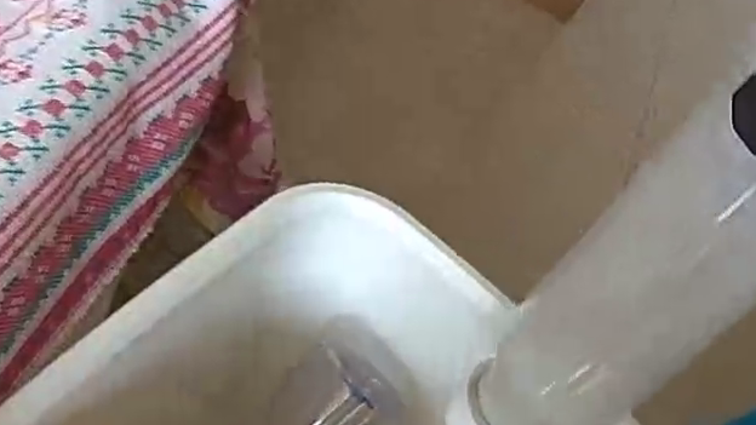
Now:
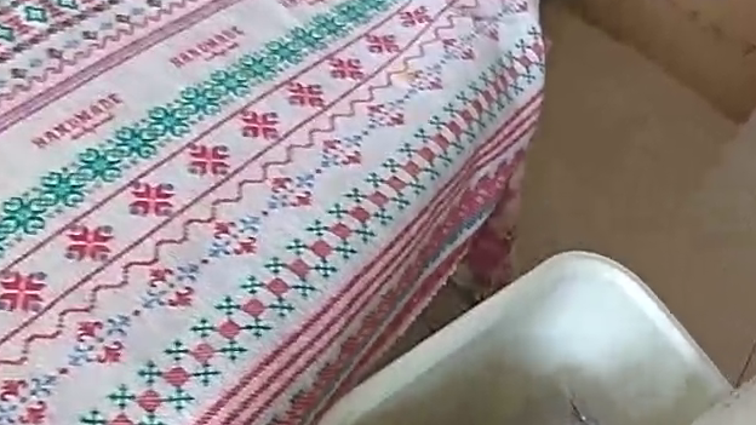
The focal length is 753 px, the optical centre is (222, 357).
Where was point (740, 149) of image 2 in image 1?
[570, 48]
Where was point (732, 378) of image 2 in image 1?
[580, 289]
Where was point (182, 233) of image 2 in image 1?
out of view
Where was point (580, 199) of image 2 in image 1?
[387, 121]
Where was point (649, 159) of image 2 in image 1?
[466, 69]
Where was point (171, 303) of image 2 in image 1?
out of view
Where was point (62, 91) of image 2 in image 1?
out of view
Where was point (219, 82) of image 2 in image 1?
out of view
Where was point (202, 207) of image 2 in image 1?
out of view
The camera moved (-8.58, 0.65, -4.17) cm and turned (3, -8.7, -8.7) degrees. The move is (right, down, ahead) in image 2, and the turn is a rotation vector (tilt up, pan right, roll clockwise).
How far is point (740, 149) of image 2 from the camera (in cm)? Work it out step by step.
Match in image 1: (570, 48)
Lens distortion: too large to triangulate
Depth ≈ 90.7 cm
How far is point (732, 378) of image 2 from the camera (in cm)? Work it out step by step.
Match in image 1: (580, 289)
Lens distortion: too large to triangulate
Depth ≈ 67.6 cm
